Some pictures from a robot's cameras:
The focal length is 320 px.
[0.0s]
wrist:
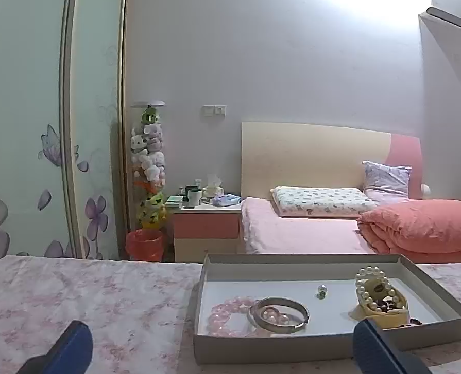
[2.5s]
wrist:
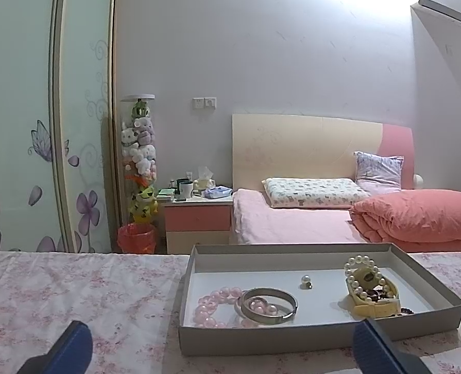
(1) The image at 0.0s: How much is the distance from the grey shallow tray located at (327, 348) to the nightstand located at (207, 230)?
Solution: That's roughly 1.80 m.
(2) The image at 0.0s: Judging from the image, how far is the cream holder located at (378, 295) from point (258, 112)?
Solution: They're about 2.04 m apart.
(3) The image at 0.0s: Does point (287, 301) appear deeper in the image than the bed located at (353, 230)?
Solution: no
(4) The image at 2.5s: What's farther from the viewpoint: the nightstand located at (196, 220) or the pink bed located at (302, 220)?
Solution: The nightstand is the more distant one.
